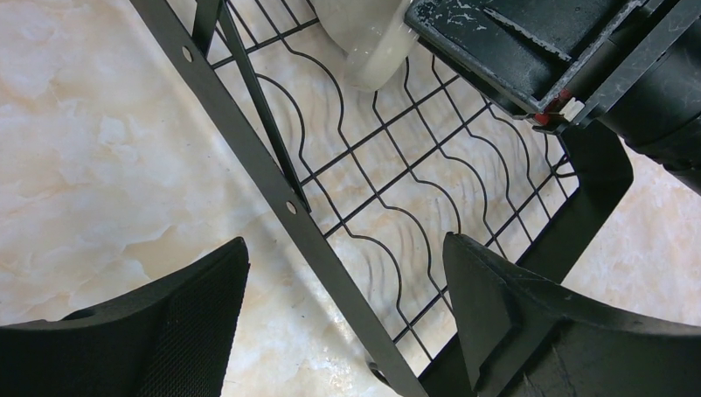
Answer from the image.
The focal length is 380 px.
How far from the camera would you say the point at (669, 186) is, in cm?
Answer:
Roughly 49.7 cm.
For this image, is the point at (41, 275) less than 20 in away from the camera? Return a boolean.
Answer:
True
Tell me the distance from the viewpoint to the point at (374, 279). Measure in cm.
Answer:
Roughly 28.7 cm.
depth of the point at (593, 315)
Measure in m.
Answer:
Roughly 0.071 m.
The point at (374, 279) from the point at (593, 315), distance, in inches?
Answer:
Roughly 8.7 in.
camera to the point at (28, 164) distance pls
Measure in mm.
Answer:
Roughly 203 mm.
